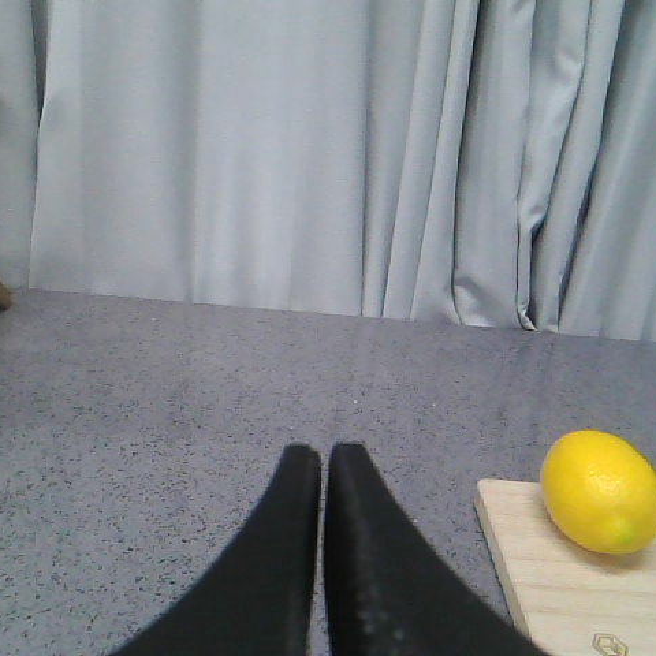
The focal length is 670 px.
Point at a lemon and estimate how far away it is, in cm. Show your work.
Position in the image: (600, 485)
Edge pixels: (563, 531), (640, 454)
Size in pixels = √((640 − 563)² + (531 − 454)²) = 109 px
Actual size ≈ 6.7 cm
Depth = focal length × actual size / size in pixels = 670 × 6.7 / 109 = 41.2 cm
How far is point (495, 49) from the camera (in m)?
0.681
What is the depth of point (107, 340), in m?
0.669
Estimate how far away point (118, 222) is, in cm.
74.8
